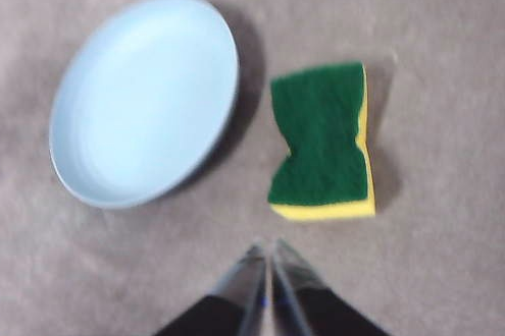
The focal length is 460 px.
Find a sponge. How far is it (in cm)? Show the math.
Pixel: (323, 178)
Edges: (312, 69), (322, 218)
Apparent span = √((322 - 312)² + (218 - 69)²) = 149 px
True span ≈ 10.2 cm
Depth = focal length · true span / apparent span = 460 · 10.2 / 149 = 31.5 cm
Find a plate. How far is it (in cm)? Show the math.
Pixel: (144, 104)
Edges: (74, 195), (214, 8)
Apparent span = √((214 - 74)² + (195 - 8)²) = 234 px
True span ≈ 20.0 cm
Depth = focal length · true span / apparent span = 460 · 20.0 / 234 = 39.3 cm
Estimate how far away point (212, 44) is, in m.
0.40
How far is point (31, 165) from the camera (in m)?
0.48
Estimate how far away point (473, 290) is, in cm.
26.6
